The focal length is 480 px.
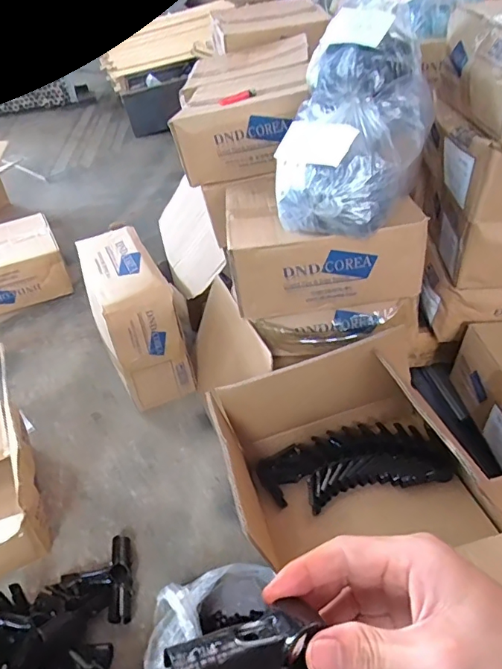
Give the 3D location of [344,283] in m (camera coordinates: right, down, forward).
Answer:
(0.161, -0.086, 0.832)

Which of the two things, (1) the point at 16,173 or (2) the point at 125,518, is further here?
(1) the point at 16,173

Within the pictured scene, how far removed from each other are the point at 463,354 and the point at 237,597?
0.600m

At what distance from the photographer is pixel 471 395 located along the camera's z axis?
883 mm

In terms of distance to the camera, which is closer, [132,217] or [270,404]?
[270,404]

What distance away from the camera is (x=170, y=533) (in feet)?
2.758

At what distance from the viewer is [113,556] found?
789 mm

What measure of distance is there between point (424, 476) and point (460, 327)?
325mm

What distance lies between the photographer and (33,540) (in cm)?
77.3

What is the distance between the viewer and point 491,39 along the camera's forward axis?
2.374ft

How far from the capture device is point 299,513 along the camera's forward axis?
732mm

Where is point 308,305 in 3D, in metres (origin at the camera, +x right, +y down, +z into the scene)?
(0.101, -0.049, 0.849)

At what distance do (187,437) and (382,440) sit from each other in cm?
41.7

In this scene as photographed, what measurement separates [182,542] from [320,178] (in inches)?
25.18

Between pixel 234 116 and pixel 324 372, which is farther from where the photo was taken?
pixel 234 116

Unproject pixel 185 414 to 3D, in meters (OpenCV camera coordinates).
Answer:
(-0.145, 0.178, 1.063)

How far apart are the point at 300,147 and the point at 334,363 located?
337 millimetres

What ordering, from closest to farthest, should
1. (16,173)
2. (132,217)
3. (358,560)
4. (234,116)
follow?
(358,560), (234,116), (132,217), (16,173)

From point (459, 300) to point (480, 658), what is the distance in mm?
773

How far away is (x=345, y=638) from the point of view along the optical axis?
21.7 centimetres

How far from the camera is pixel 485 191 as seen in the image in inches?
29.84

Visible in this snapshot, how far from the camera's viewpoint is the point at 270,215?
0.899 m

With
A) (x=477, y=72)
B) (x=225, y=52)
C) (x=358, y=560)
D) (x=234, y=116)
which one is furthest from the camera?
(x=225, y=52)
